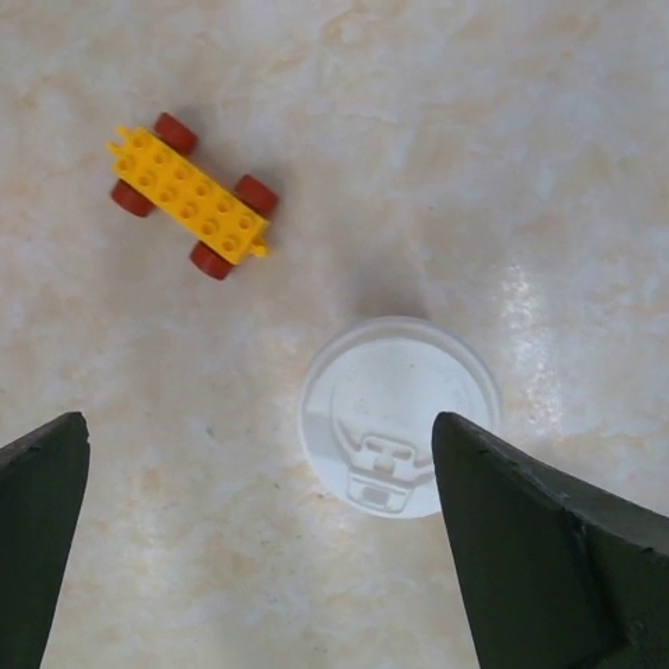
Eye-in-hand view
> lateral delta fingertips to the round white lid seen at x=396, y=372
Right: 5.5 centimetres
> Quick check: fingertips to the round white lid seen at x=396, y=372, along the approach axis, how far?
7.3 centimetres
